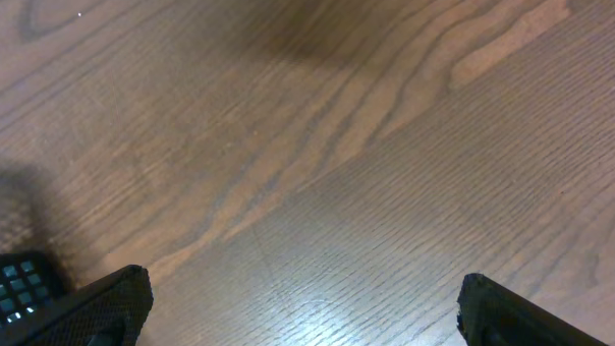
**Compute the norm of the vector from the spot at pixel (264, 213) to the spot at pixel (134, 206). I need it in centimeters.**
11.4

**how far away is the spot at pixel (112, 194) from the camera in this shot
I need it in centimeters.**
28.3

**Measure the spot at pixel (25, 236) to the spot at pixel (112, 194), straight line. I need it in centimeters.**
9.2

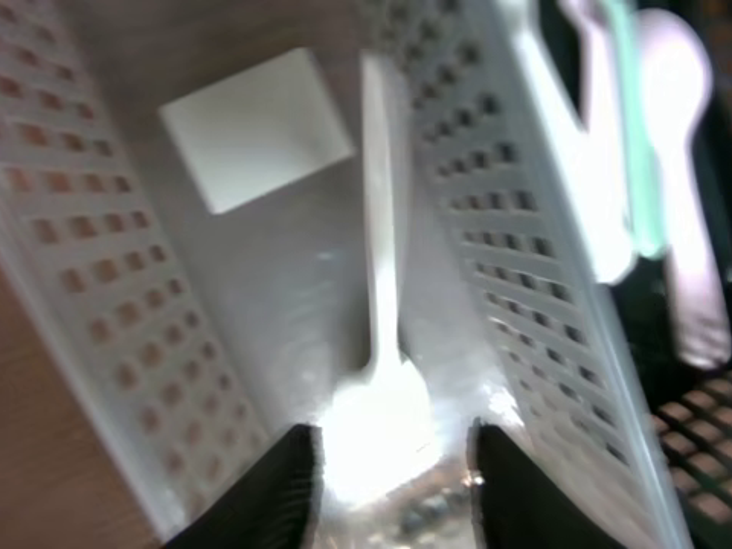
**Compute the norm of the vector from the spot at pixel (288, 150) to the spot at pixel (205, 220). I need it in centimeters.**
4.3

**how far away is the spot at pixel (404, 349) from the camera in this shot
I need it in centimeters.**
21.2

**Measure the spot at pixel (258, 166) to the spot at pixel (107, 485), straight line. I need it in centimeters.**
14.6

